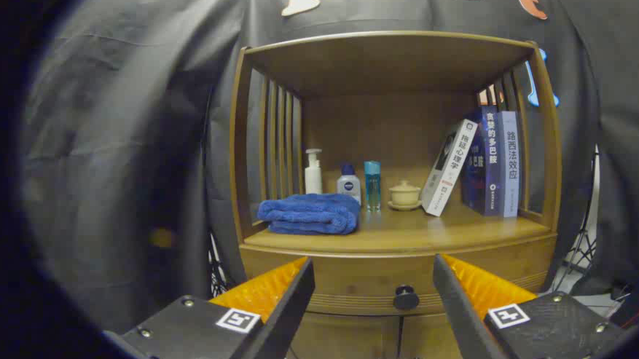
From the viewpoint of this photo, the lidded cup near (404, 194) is 55.4 cm away.
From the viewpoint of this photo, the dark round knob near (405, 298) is 28.4 cm away.
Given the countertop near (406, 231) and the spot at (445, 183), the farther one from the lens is the spot at (445, 183).
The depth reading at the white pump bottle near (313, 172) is 63.4 cm.
